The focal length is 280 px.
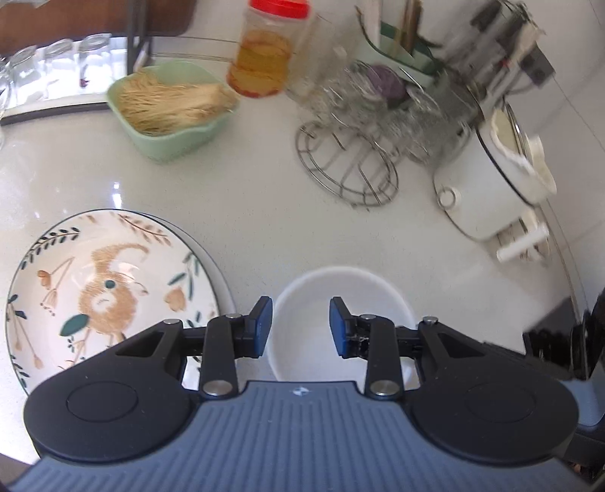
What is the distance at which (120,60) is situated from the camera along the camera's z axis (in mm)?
296

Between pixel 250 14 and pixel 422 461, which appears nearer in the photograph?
pixel 422 461

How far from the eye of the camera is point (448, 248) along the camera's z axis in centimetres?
40.4

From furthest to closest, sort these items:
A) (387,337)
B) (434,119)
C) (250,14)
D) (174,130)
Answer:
(434,119)
(250,14)
(174,130)
(387,337)

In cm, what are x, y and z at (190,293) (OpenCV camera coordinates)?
(-8.7, 4.3, 20.6)

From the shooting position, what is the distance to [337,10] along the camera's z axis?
0.355 metres

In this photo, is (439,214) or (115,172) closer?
(115,172)

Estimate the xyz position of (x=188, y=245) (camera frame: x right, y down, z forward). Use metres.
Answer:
(-0.096, 0.006, 0.226)

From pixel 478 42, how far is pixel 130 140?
632mm

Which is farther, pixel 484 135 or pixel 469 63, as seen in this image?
pixel 469 63

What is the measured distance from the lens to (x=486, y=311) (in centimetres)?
37.4

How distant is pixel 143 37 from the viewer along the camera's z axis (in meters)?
0.273

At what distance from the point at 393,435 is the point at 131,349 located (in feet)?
0.254

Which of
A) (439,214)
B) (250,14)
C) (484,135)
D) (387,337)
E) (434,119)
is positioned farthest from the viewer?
(439,214)

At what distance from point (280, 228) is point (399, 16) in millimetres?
449

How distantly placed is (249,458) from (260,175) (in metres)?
0.319

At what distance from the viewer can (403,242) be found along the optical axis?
0.370 m

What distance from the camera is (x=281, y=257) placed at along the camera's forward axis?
0.292 m

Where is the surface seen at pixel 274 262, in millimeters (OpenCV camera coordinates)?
(-28, 25, 285)

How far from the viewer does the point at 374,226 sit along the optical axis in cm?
36.2

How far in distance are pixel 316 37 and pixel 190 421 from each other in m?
0.458

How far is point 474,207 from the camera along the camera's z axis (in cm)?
39.4

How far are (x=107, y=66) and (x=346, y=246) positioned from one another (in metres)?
0.428
